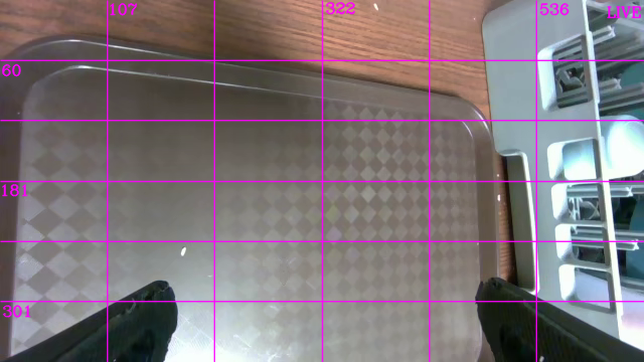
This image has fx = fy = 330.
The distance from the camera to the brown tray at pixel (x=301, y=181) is 0.271 meters.
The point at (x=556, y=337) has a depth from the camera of 0.066 meters.
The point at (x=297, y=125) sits 0.273 meters from the camera.
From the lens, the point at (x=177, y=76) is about 0.236 meters away.
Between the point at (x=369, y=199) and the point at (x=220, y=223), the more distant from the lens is the point at (x=369, y=199).
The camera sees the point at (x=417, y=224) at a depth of 0.319 meters.
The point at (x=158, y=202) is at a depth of 0.225 meters.
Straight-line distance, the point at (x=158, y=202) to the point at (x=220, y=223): 0.045 meters.
